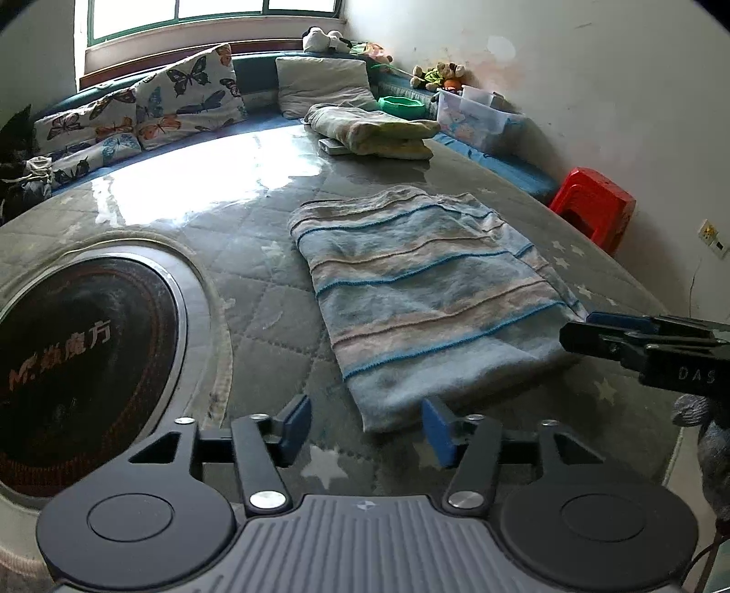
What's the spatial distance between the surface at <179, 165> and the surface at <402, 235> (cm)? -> Best guess: 35.4 centimetres.
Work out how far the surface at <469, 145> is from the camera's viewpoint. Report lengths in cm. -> Somewhere near 144.5 centimetres.
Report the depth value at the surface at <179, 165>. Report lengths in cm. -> The depth is 38.1 centimetres.
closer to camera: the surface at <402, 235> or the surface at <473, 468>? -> Closer: the surface at <473, 468>
